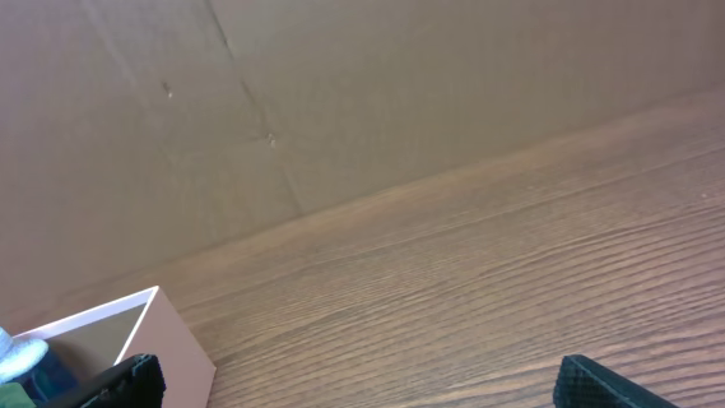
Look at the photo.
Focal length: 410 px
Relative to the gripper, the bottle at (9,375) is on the left.
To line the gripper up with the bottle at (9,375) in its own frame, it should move 264 mm left and 161 mm down.
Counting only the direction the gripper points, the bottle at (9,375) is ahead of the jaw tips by 164 mm.
